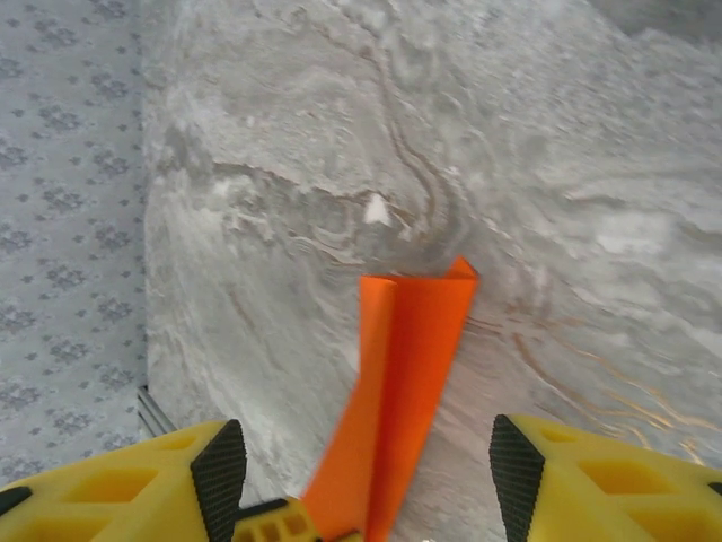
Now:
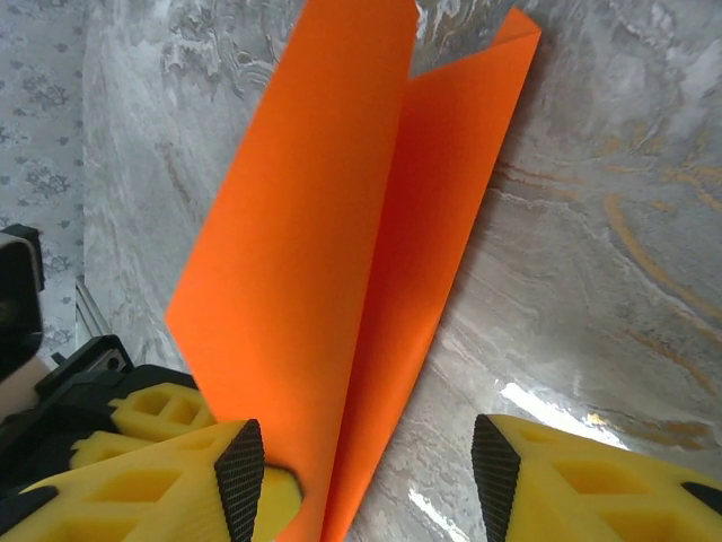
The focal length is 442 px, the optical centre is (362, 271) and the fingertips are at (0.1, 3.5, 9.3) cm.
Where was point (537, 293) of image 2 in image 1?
[490, 385]
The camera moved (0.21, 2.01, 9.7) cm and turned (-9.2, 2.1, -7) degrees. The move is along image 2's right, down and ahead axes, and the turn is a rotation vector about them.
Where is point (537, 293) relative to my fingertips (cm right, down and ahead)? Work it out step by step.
Match in image 1: (490, 385)
Lens distortion: small
Corrected for the turn = (490, 385) rotated by (9.2, -2.1, 7) degrees = (459, 324)
Disparity in x = 459 − 537 = -78 px
Pixels from centre = 459 − 362 = 97 px
Depth = (focal length × move right − pixels from centre × move ahead) / disparity = (442 × 0.21 − 97 × 9.7) / (-78) = (92.82 − 940.9) / (-78) = -848.08 / (-78) = 10.9 cm
Right of the camera = (x − centre x) × depth / focal length = (537 − 362) × 10.9 / 442 = 4.3 cm
Down from the camera = (y − centre y) × depth / focal length = (293 − 271) × 10.9 / 442 = 0.5 cm
From the fingertips = (right, down, depth) − fingertips = (4.3, 0.5, 10.9) − (0.1, 3.5, 9.3) = (4.2, -3.0, 1.6) cm
Between the fingers? no
